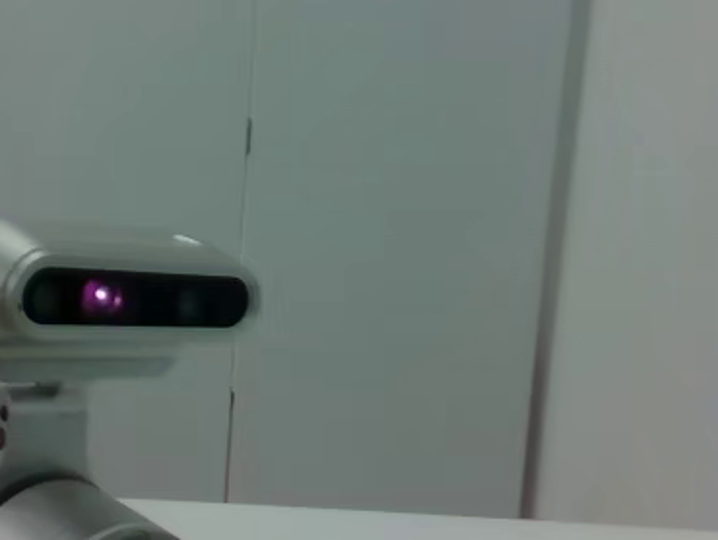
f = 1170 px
Out of pixel (695, 230) and pixel (472, 366), which is closer in? -> pixel (695, 230)
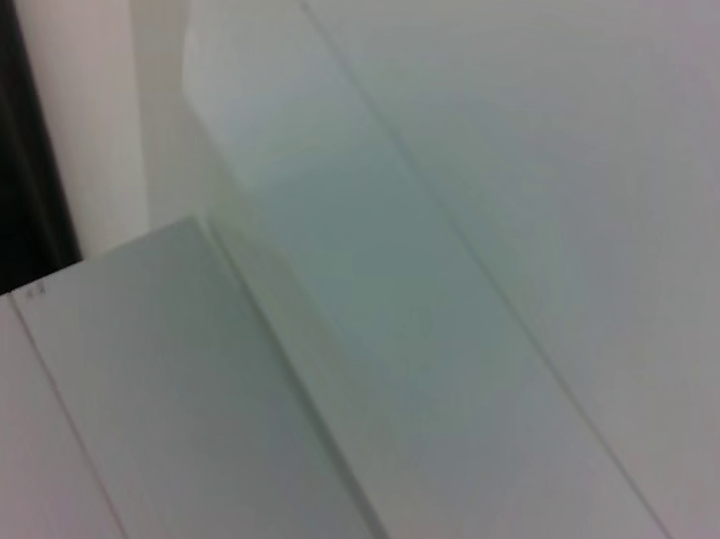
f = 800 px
Out of pixel (141, 463) and pixel (541, 23), which is closer in? -> pixel (541, 23)
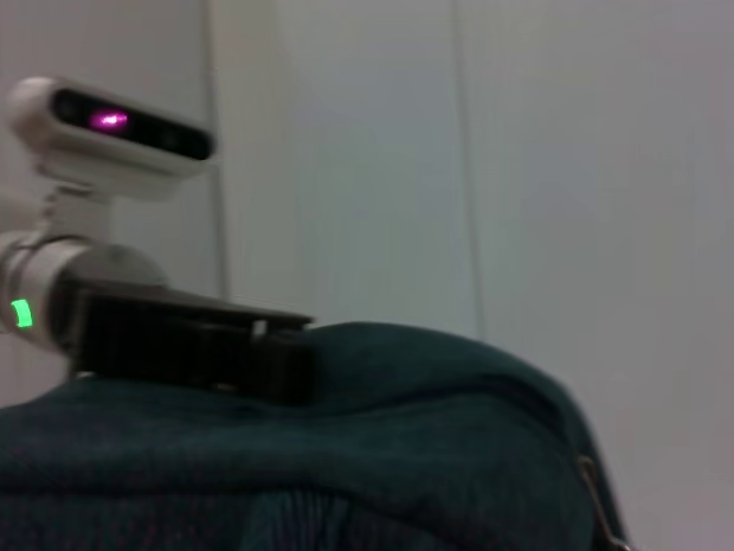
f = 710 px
Out of pixel (440, 324) and pixel (515, 302), which is closer in? -> pixel (515, 302)
